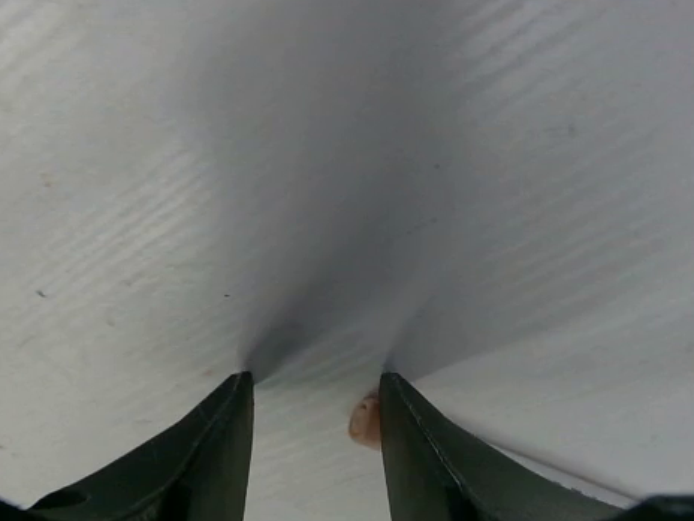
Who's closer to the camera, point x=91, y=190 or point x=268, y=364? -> point x=91, y=190
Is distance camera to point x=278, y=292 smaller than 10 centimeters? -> Nope
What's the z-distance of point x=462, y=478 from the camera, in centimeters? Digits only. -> 7.8
